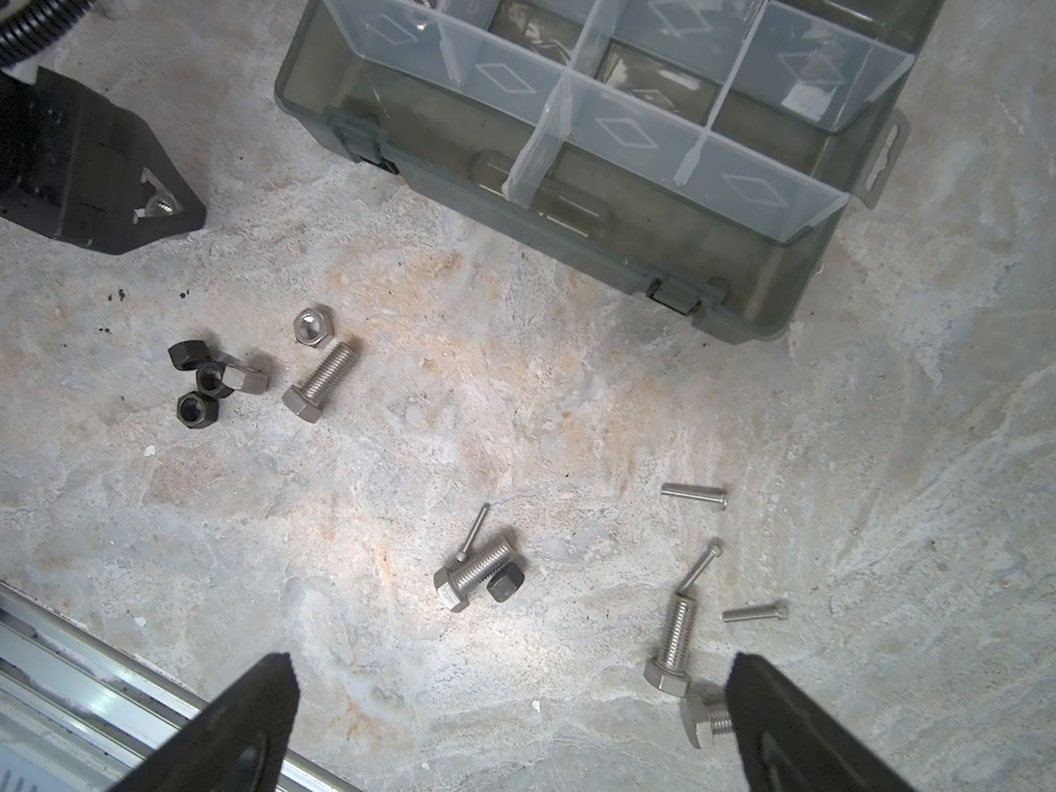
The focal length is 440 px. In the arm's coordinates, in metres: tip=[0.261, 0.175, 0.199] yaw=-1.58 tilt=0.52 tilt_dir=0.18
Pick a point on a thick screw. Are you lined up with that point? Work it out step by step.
Thick screw: at (453, 584)
Spot straight below the gripper: (537, 523)
Gap right in the image ≈ -0.050 m
Gap up in the image ≈ -0.030 m
Image right, in the arm's axes = (cos(yaw), sin(yaw)) = (cos(-1.58), sin(-1.58)) = (-0.009, -1.000)
Image up, in the arm's axes = (-sin(yaw), cos(yaw)) = (1.000, -0.009)
Move = gap right * image right + gap up * image up = -0.050 * (-0.009, -1.000) + (-0.030) * (1.000, -0.009) = (-0.030, 0.050) m
New position = tip + move = (0.261, 0.175) + (-0.030, 0.050) = (0.231, 0.225) m
Length of the move = sqrt((-0.030)^2 + 0.050^2) = 0.058 m
Lined up (within 0.02 m)? 0.058 >= 0.02, so no
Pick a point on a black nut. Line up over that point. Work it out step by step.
Black nut: at (198, 408)
Spot straight below the gripper: (537, 523)
Gap right in the image ≈ -0.230 m
Gap up in the image ≈ 0.072 m
Image right, in the arm's axes = (cos(yaw), sin(yaw)) = (cos(-1.58), sin(-1.58)) = (-0.009, -1.000)
Image up, in the arm's axes = (-sin(yaw), cos(yaw)) = (1.000, -0.009)
Move = gap right * image right + gap up * image up = -0.230 * (-0.009, -1.000) + 0.072 * (1.000, -0.009) = (0.074, 0.229) m
New position = tip + move = (0.261, 0.175) + (0.074, 0.229) = (0.335, 0.404) m
Length of the move = sqrt(0.074^2 + 0.229^2) = 0.241 m
Lined up to begin with (within 0.02 m)? 0.241 >= 0.02, so no
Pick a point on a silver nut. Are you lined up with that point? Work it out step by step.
Silver nut: at (313, 325)
Spot straight below the gripper: (537, 523)
Gap right in the image ≈ -0.147 m
Gap up in the image ≈ 0.122 m
Image right, in the arm's axes = (cos(yaw), sin(yaw)) = (cos(-1.58), sin(-1.58)) = (-0.009, -1.000)
Image up, in the arm's axes = (-sin(yaw), cos(yaw)) = (1.000, -0.009)
Move = gap right * image right + gap up * image up = -0.147 * (-0.009, -1.000) + 0.122 * (1.000, -0.009) = (0.123, 0.146) m
New position = tip + move = (0.261, 0.175) + (0.123, 0.146) = (0.384, 0.321) m
Length of the move = sqrt(0.123^2 + 0.146^2) = 0.191 m
Lined up (within 0.02 m)? 0.191 >= 0.02, so no
